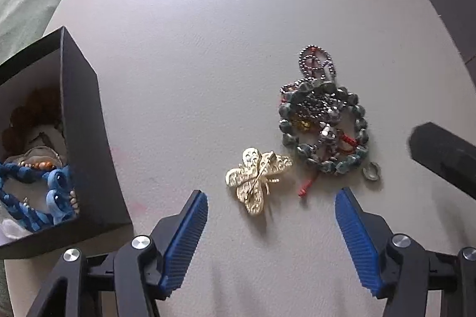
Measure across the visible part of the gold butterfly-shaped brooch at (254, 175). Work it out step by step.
Real size ≈ 3.5 cm
Edge pixels: (239, 200), (270, 152)
Size in the image = √((270 - 239)² + (200 - 152)²) = 57 px
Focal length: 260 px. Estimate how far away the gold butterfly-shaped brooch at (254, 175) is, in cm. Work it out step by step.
Depth = focal length × real size / size in the image = 260 × 3.5 / 57 = 16.0 cm
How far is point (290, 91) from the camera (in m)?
0.165
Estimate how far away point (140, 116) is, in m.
0.156
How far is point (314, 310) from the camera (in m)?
0.122
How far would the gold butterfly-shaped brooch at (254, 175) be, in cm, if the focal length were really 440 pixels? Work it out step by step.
Depth = focal length × real size / size in the image = 440 × 3.5 / 57 = 27.0 cm
